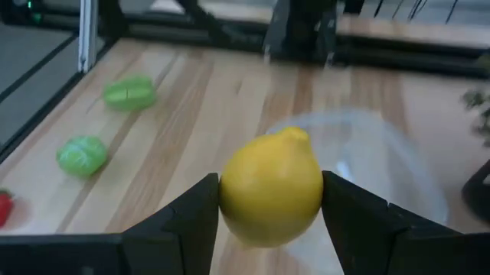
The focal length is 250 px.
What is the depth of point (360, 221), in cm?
7.2
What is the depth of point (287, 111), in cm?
37.1
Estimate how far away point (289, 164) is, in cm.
9.2
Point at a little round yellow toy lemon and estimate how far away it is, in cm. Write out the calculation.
Pixel: (271, 186)
Endpoints: (254, 140), (288, 241)
Size in pixels = sqrt((288 - 254)^2 + (241 - 140)^2) = 107 px
True size ≈ 4.2 cm
Depth = focal length * true size / size in pixels = 250 * 4.2 / 107 = 9.8 cm
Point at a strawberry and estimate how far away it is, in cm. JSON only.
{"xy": [5, 195], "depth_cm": 27.9}
